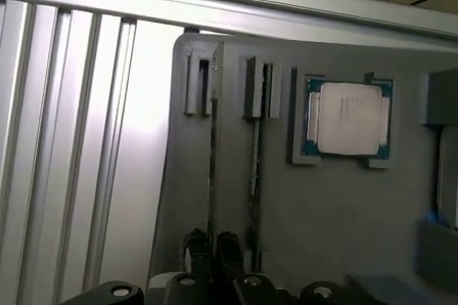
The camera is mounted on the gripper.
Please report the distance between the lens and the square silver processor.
9.3 inches
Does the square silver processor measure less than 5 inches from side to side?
yes
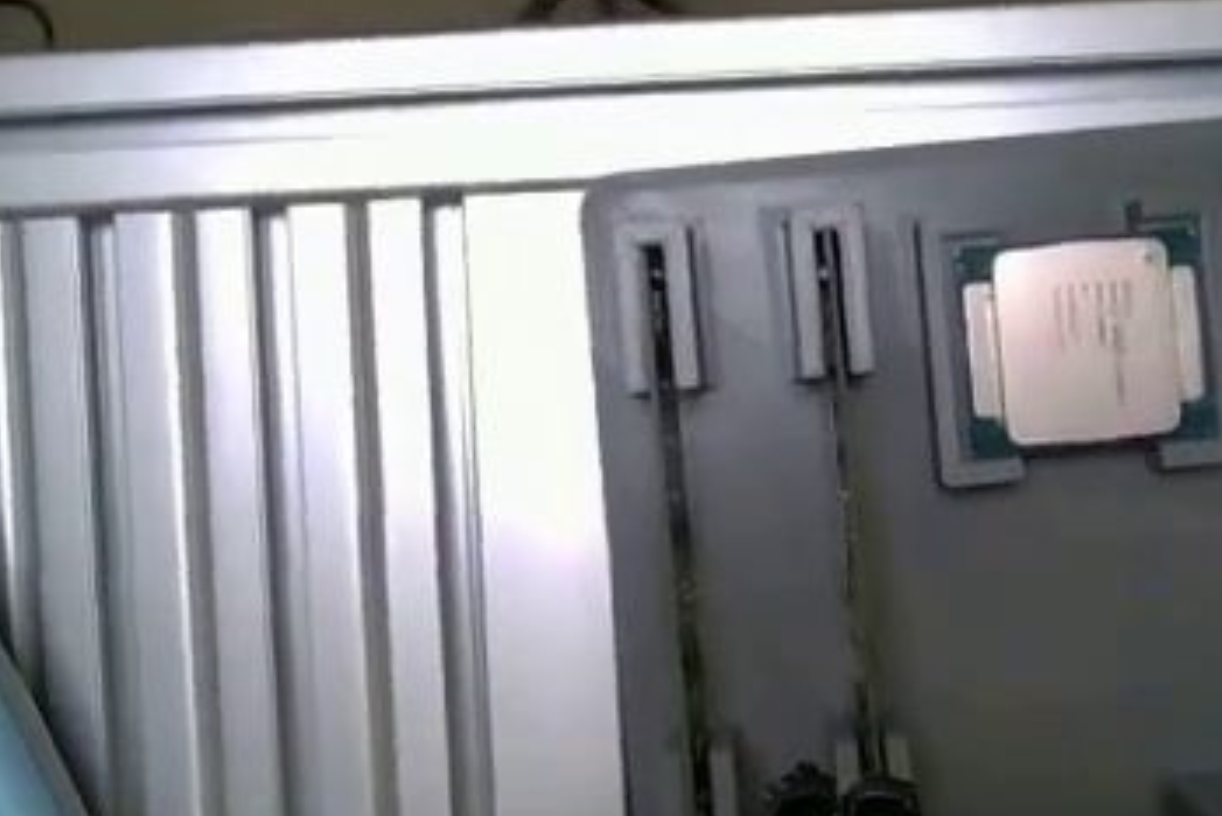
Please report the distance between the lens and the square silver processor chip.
11.5 inches
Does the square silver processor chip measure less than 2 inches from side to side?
yes
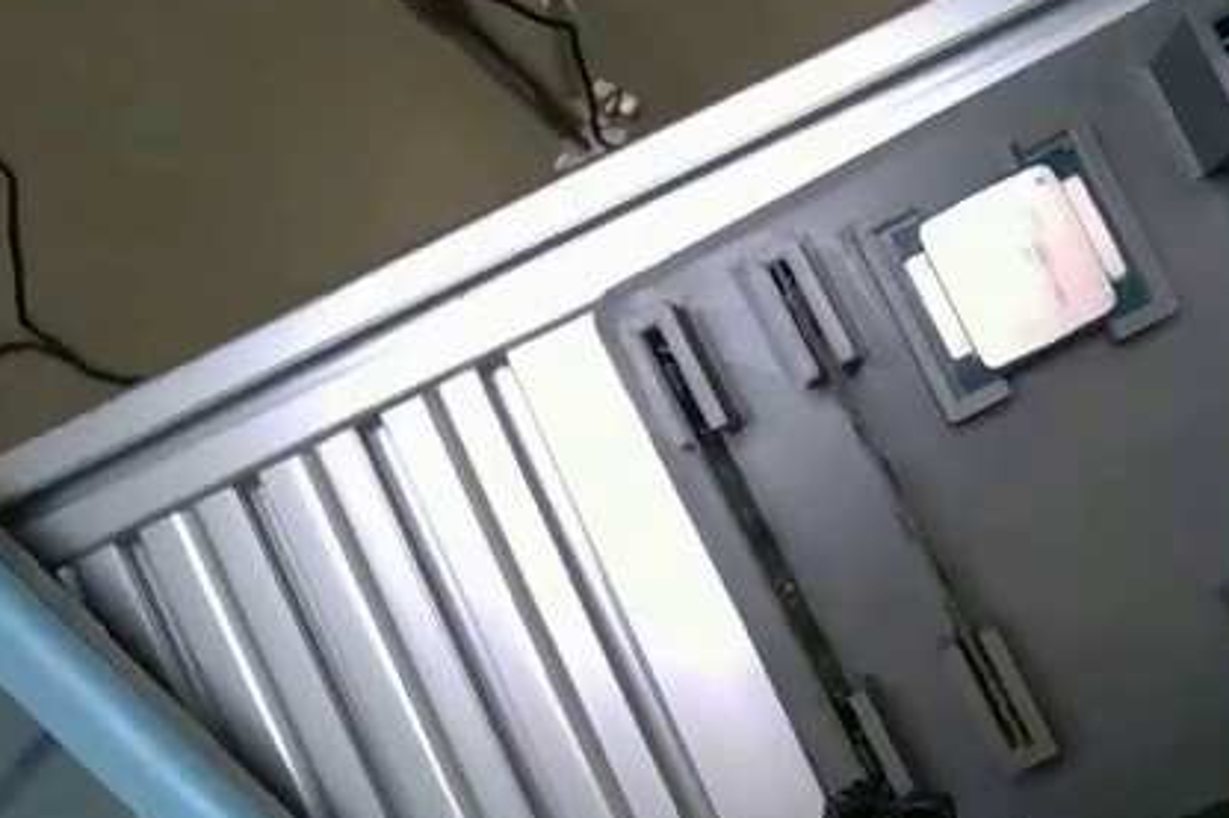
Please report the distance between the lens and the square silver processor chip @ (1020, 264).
11.5 inches
